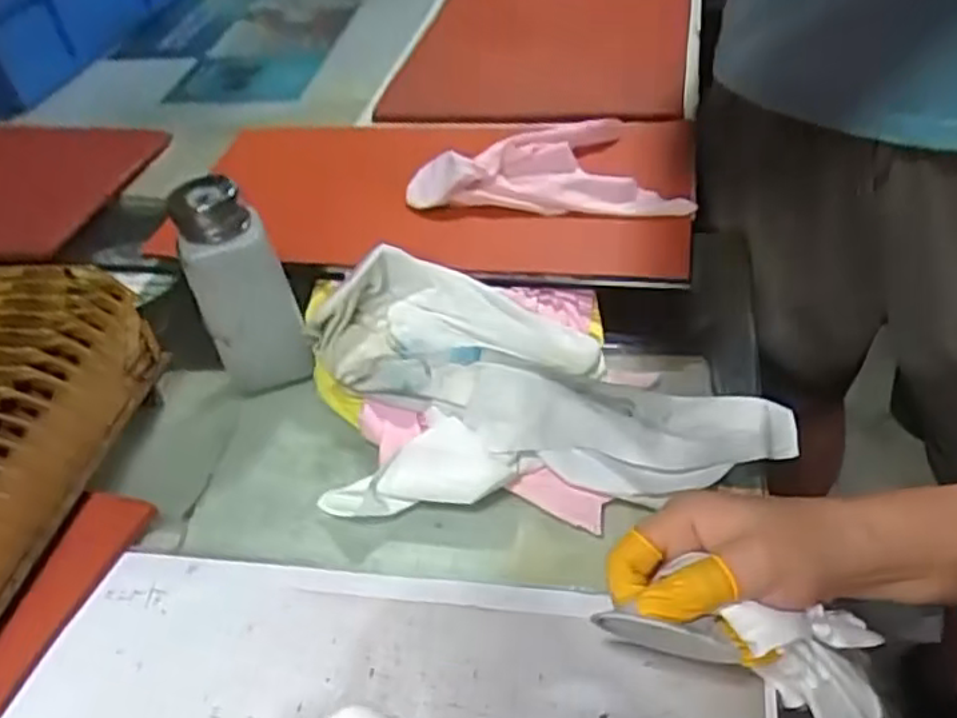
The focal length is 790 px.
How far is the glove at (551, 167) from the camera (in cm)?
59.5
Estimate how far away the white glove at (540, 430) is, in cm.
44.1
